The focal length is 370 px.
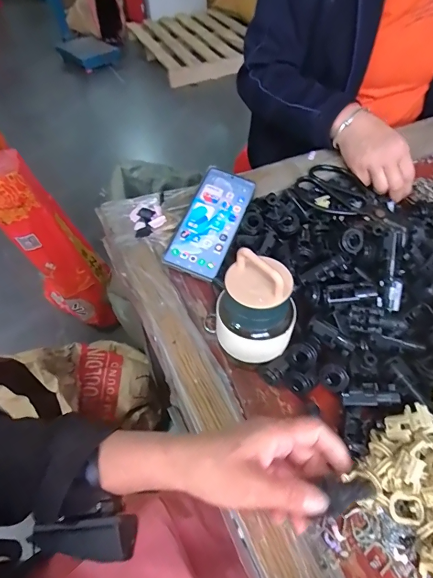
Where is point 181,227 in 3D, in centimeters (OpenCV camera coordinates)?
(-4.6, -8.2, 48.5)

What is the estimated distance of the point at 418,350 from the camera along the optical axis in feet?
1.183

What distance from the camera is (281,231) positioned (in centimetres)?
46.8

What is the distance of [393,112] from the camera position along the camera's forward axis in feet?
2.279

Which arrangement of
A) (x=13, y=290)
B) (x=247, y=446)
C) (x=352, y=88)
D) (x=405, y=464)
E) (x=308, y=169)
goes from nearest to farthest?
(x=247, y=446) → (x=405, y=464) → (x=308, y=169) → (x=352, y=88) → (x=13, y=290)

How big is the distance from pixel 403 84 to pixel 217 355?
0.611 meters

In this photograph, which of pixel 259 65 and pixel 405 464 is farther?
pixel 259 65

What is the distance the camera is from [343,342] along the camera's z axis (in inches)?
14.84

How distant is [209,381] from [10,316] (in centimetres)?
115.8

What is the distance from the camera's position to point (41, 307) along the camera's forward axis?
1.287 meters

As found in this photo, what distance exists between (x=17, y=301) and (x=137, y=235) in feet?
3.250

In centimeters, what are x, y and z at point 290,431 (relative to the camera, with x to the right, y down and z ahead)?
(5.2, 10.0, 25.9)

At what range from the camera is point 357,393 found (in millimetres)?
351

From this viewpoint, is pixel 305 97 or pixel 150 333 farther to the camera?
pixel 305 97

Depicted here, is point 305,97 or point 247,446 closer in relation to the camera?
point 247,446

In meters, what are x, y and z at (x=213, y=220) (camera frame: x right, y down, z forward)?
(-0.004, -0.091, 0.489)

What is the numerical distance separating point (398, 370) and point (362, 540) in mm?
149

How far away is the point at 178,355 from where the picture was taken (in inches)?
15.16

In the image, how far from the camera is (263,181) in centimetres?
54.9

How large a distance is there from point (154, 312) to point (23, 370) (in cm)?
32.0

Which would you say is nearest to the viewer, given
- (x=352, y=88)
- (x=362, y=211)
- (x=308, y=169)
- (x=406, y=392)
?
(x=406, y=392)

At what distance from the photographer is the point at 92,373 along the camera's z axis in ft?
2.730

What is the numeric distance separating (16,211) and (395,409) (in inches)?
29.06
